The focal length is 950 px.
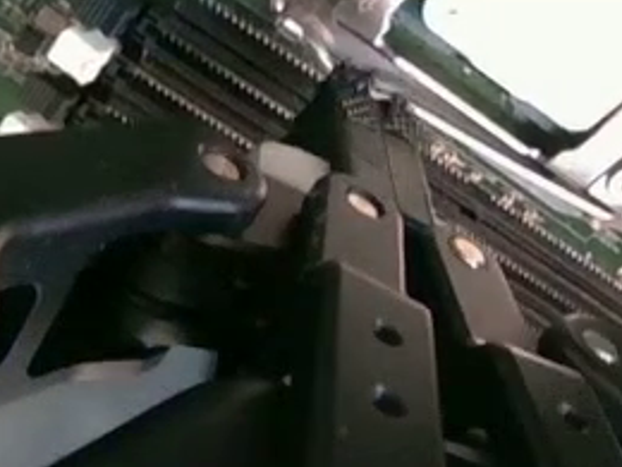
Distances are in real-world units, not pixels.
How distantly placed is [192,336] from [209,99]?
0.235 ft

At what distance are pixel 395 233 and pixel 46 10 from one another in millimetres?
81

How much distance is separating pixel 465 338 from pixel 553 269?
0.305 feet

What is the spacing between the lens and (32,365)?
99 millimetres

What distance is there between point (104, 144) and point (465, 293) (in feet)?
0.151

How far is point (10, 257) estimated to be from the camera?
85 mm

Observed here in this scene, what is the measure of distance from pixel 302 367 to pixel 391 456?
14mm

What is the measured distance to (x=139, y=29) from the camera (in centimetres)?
15.1

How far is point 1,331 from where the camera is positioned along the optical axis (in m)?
0.093

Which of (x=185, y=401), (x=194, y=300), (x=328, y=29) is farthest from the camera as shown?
(x=328, y=29)

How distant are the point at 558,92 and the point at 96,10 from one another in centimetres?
7.7

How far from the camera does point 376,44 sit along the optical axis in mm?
160

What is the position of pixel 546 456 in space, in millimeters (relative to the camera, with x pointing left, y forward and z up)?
(-21, 87, -20)

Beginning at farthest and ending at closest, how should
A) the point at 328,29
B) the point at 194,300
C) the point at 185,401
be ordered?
1. the point at 328,29
2. the point at 194,300
3. the point at 185,401

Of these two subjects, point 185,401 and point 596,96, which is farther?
point 596,96

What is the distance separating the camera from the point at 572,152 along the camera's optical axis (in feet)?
0.555

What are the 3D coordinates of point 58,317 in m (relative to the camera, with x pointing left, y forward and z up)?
(0.028, 0.104, -0.009)

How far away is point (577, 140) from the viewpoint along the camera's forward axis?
0.554 ft

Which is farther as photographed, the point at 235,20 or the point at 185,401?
the point at 235,20

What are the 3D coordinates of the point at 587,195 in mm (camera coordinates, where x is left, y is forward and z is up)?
(-52, 179, 7)

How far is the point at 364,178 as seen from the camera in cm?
13.0

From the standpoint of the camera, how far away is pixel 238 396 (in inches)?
3.36

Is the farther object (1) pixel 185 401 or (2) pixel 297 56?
(2) pixel 297 56
